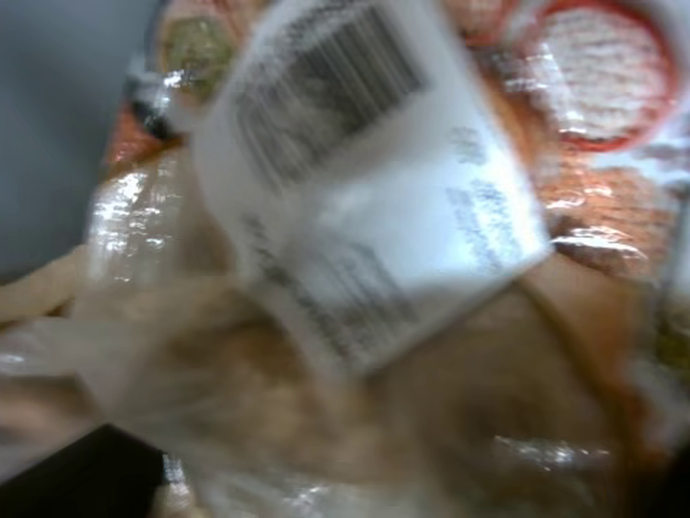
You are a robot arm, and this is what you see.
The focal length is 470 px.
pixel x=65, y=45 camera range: 0.092m
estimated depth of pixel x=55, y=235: 0.107m
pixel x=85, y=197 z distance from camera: 0.103m
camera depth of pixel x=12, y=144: 0.102m
